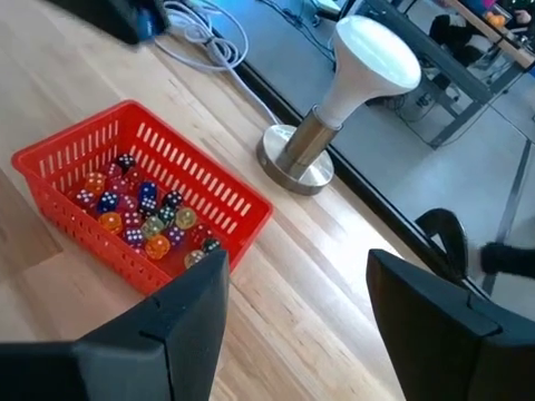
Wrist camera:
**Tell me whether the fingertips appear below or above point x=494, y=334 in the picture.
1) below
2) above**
2

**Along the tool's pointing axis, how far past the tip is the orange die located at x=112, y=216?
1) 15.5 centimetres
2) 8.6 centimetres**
1

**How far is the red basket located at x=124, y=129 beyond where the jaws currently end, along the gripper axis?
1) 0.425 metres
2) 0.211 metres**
2

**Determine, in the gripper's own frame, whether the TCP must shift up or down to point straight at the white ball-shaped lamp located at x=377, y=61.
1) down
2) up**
2

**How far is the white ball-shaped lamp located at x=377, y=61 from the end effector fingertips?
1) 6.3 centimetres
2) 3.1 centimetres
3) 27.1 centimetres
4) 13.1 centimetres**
3

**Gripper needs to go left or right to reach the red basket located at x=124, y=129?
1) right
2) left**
2

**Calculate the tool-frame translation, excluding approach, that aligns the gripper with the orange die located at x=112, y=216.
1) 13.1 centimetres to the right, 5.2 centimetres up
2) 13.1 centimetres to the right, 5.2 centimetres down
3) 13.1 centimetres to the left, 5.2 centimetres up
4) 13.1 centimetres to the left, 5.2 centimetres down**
4

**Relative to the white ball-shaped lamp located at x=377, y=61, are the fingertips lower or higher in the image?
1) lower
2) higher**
1

